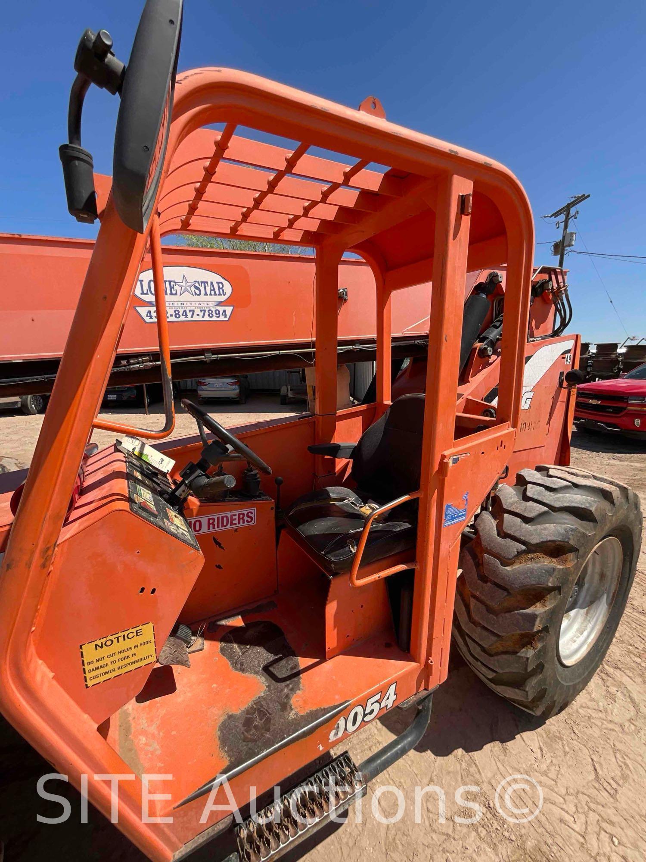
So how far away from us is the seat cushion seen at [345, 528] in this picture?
1.70 m
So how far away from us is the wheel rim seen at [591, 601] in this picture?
1.93 m
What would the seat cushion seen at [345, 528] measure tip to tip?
0.46 m
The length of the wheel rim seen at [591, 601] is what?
0.55 m
